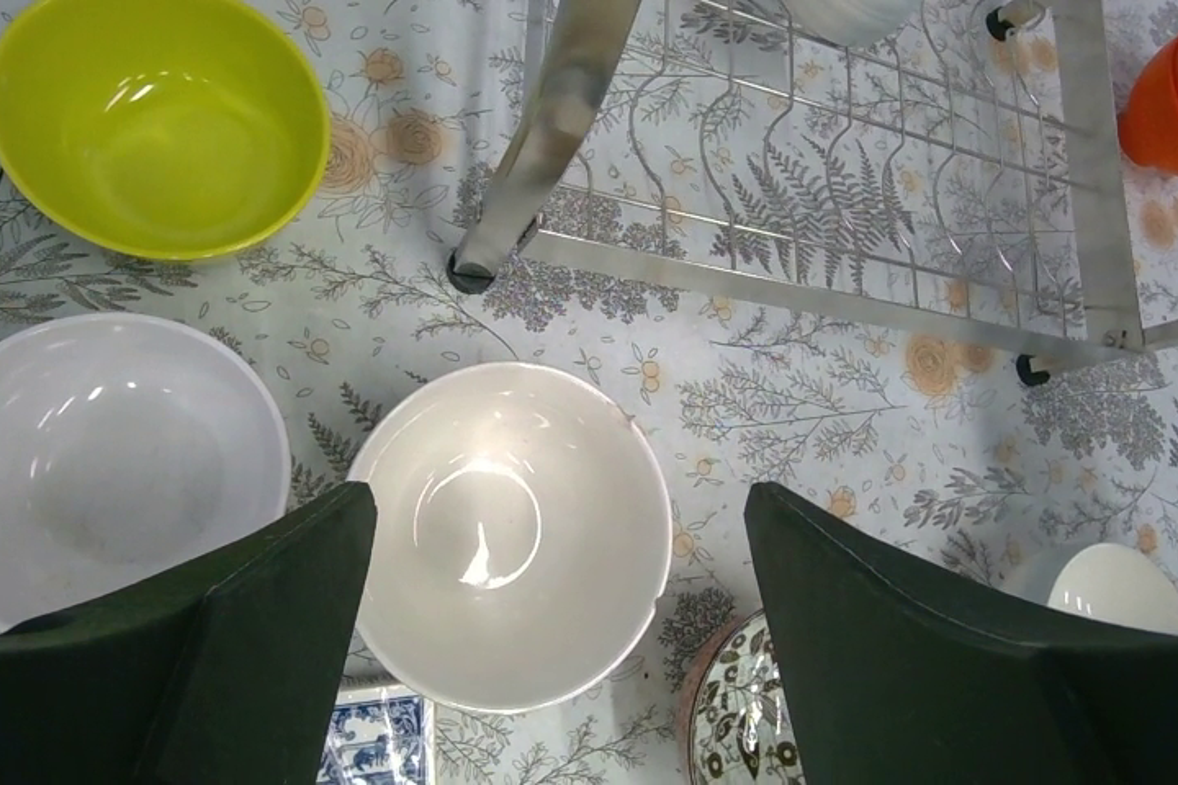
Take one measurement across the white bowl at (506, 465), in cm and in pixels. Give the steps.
Physical span: about 11.5 cm
Edges: (504, 363), (520, 711)
Span in pixels = sqrt((520 - 504)^2 + (711 - 363)^2) = 348 px
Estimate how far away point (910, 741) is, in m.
0.08
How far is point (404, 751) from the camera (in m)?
0.28
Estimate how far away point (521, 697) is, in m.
0.23
